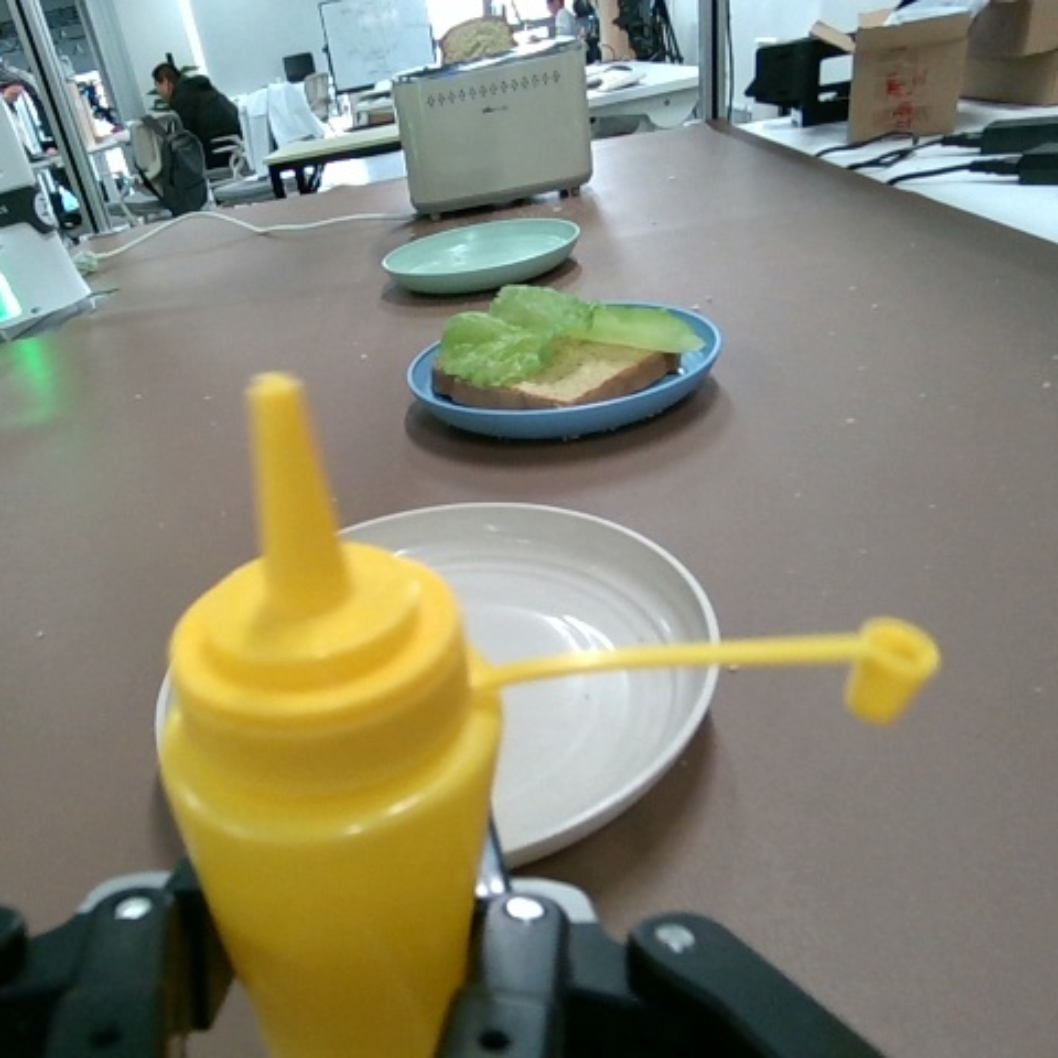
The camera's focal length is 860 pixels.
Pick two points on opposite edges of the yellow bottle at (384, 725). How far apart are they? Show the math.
Actual size: about 3.9 cm
Edges: (174, 707), (499, 735)
Apparent size = sqrt((499 - 174)^2 + (735 - 707)^2) = 326 px
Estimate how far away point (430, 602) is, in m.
0.099
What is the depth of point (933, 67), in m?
1.077
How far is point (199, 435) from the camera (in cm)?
60.7
